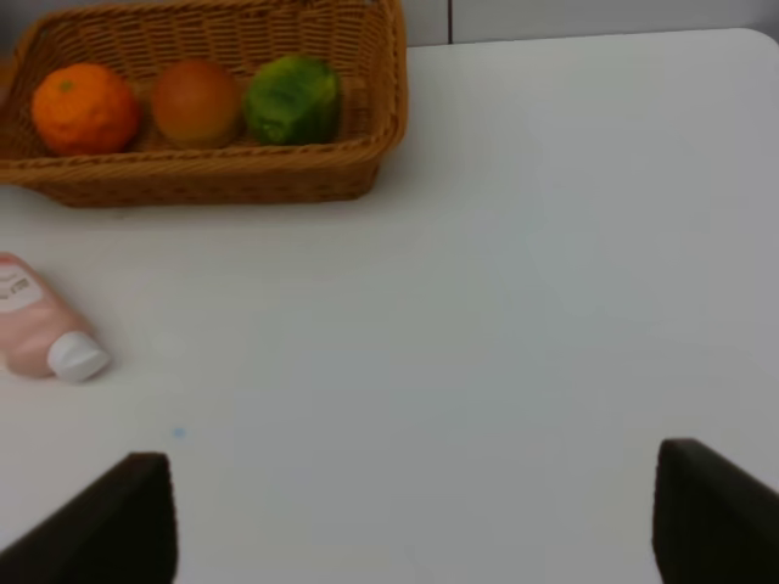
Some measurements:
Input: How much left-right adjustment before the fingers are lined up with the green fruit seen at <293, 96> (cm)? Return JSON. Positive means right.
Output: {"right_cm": -6.5}
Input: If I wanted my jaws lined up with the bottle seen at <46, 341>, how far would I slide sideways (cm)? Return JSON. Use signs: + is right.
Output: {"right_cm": -19.9}
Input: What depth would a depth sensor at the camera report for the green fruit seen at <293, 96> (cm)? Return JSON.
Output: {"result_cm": 49.2}
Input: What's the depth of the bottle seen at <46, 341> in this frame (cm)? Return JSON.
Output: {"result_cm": 42.6}
